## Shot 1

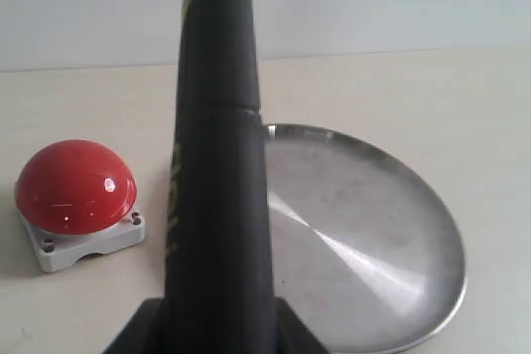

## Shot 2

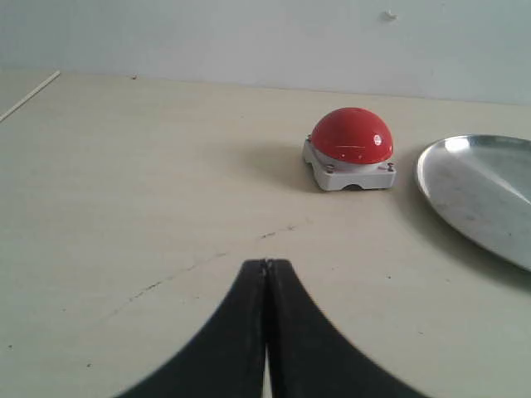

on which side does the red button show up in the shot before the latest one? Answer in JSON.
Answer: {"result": "left"}
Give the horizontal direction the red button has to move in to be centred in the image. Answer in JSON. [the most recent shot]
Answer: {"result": "left"}
